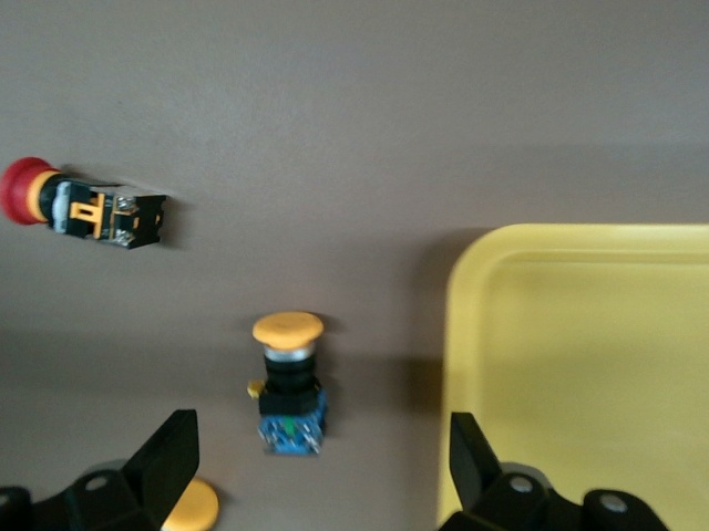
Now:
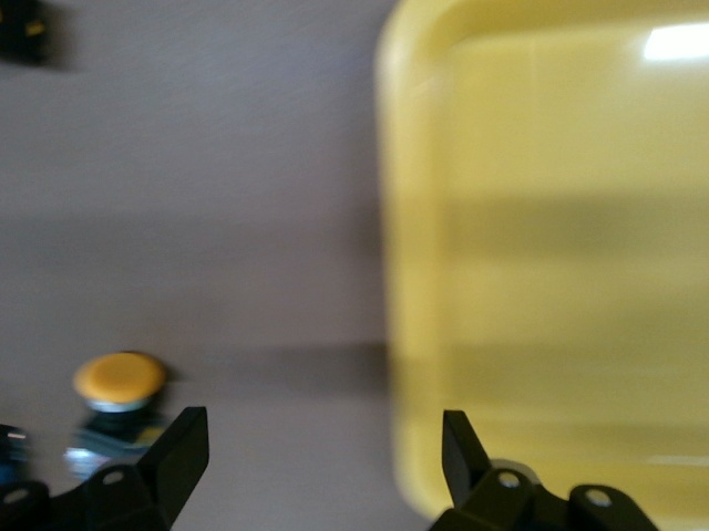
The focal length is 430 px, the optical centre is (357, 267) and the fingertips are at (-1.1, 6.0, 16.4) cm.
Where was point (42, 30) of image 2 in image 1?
[160, 218]
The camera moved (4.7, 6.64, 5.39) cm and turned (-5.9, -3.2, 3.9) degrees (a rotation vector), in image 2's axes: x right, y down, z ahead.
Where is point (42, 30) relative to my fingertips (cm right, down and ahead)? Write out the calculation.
In image 1: (160, 218)
Lens distortion: small
With the camera's turn undone = (160, 218) rotated by (5.9, 3.2, -3.9) degrees = (181, 187)
Shift in y = 187 - 30 = 157 px
Pixels from centre = 187 - 267 = -80 px
Depth = (focal length * move down - pixels from centre * move ahead) / shift = (430 * 6.64 - (-80) * 5.39) / 157 = (2855.2 - (-431.2)) / 157 = 3286.4 / 157 = 20.9 cm
Right of the camera: about -15.4 cm
Down from the camera: about -11.6 cm
Offset = (right, down, depth) - fingertips = (-15.4, -11.6, 20.9) - (-1.1, 6.0, 16.4) = (-14.3, -17.6, 4.5) cm
Would the fingertips close on that exact spot? no
